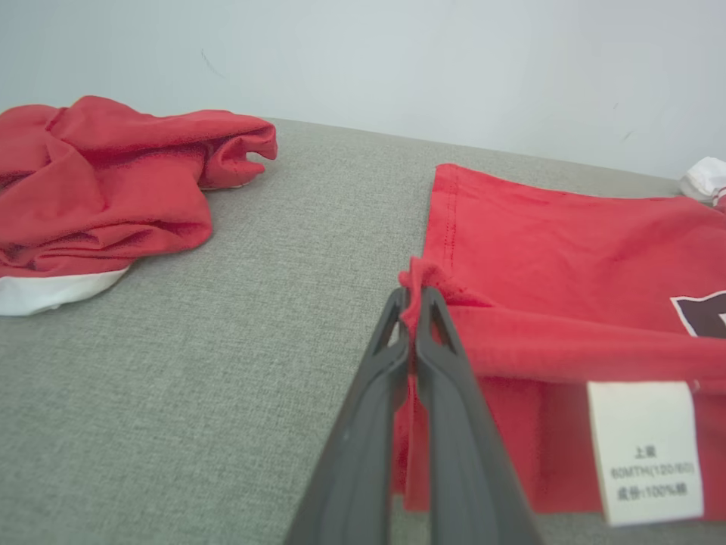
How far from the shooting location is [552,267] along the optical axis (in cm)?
20.5

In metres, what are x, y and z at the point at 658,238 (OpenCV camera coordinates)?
(0.199, -0.024, 0.221)

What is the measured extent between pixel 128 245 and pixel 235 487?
0.135 meters

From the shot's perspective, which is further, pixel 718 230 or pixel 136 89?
pixel 136 89

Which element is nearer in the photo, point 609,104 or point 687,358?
point 687,358

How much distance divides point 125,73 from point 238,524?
25.38 inches

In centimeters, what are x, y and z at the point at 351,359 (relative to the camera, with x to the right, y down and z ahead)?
(-0.5, 4.0, 16.6)

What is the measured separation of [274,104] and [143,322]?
1.494 ft

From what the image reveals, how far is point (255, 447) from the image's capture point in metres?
0.142

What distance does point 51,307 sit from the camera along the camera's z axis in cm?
18.6

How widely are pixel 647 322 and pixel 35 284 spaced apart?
0.302 meters

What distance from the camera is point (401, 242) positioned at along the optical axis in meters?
0.227

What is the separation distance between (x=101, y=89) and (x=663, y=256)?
2.401ft

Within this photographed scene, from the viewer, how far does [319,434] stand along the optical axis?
0.472 ft

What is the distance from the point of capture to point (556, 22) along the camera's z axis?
1.410 ft

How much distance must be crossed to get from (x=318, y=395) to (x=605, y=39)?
21.57 inches

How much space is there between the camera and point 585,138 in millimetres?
496

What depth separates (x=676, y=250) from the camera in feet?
0.702

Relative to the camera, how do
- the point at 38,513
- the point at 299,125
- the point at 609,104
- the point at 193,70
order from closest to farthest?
the point at 38,513
the point at 299,125
the point at 609,104
the point at 193,70

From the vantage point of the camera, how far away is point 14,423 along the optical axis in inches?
5.96

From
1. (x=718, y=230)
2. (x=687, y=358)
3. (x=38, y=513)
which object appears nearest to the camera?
(x=687, y=358)

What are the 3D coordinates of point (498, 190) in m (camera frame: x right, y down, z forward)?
(0.104, -0.063, 0.270)
